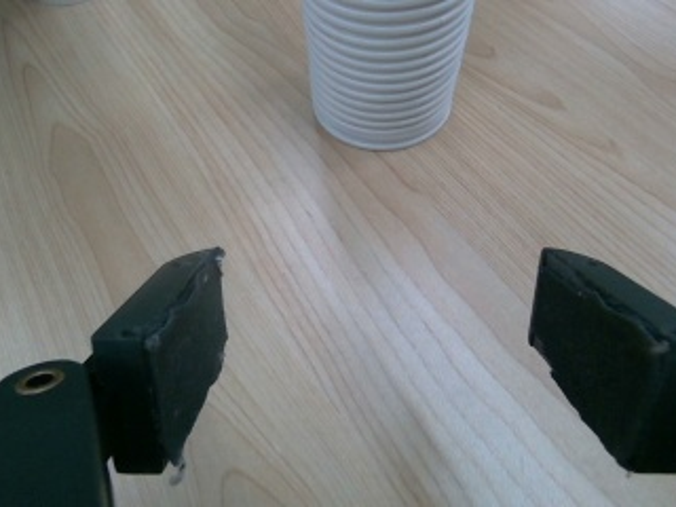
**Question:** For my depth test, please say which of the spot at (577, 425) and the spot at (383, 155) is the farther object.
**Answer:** the spot at (383, 155)

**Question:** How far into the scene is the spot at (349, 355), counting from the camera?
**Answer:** 0.179 metres

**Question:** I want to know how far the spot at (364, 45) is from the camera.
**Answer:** 0.175 metres

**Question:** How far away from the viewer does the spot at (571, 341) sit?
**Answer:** 0.086 metres

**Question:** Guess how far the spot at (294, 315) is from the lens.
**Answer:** 0.188 metres

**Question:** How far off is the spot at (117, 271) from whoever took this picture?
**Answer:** 0.202 metres

